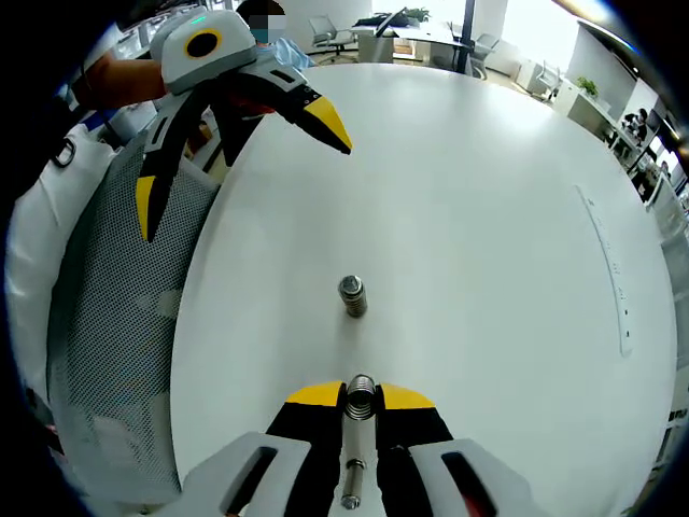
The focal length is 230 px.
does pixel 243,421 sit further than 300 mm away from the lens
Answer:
No
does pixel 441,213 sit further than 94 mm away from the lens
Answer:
Yes
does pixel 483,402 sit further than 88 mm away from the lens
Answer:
Yes
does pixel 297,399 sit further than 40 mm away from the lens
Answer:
Yes
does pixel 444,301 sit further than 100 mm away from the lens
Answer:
Yes
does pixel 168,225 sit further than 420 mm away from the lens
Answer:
No
